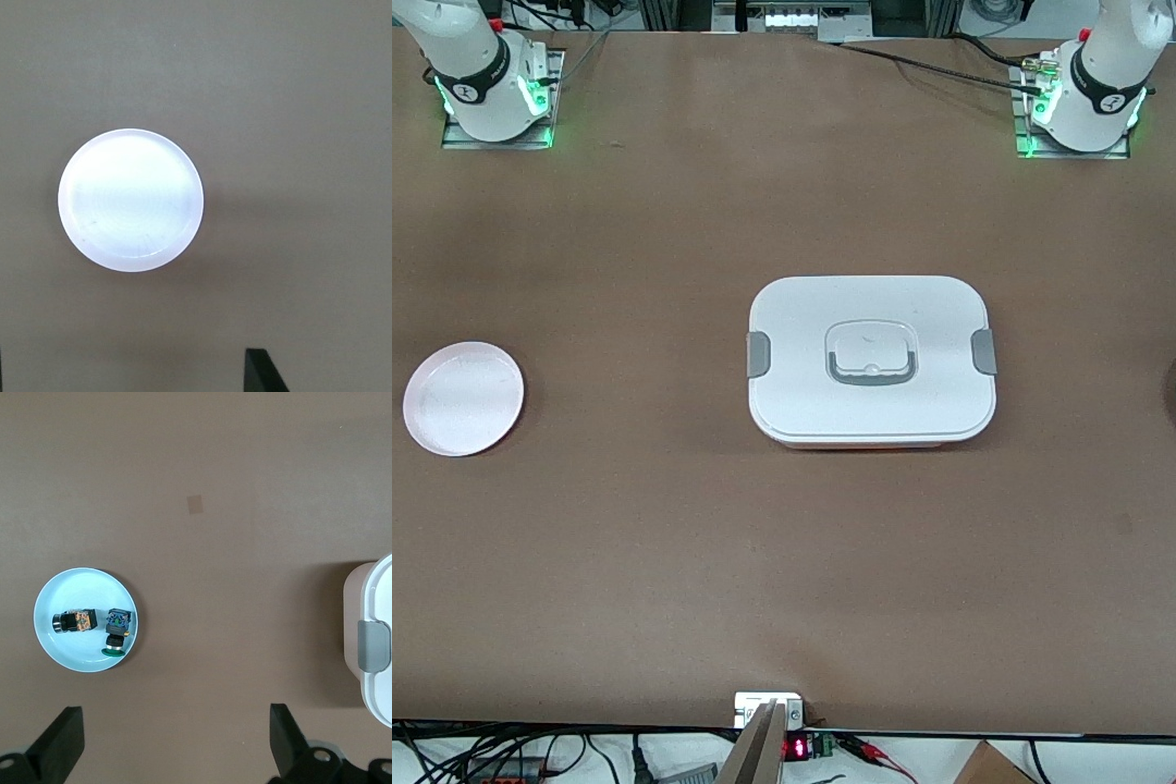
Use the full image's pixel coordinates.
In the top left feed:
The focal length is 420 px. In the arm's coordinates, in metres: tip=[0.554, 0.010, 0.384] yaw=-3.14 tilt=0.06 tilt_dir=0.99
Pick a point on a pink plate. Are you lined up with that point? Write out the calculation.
Pink plate: pixel (131, 200)
Spot straight below the gripper: (151, 204)
Offset right in the image ≈ -0.027 m
Offset up in the image ≈ 0.005 m
Image right, in the arm's axes = (cos(yaw), sin(yaw)) = (cos(-3.14), sin(-3.14)) = (-1.000, -0.002)
Image up, in the arm's axes = (-sin(yaw), cos(yaw)) = (0.002, -1.000)
Move = offset right × image right + offset up × image up = -0.027 × (-1.000, -0.002) + 0.005 × (0.002, -1.000) = (0.027, -0.005) m
Target = tip + move = (0.554, 0.010) + (0.027, -0.005) = (0.581, 0.005) m
Distance to move = √(0.027² + (-0.005)²) = 0.027 m
Lined up (within 0.02 m)? 0.027 ≥ 0.02, so no
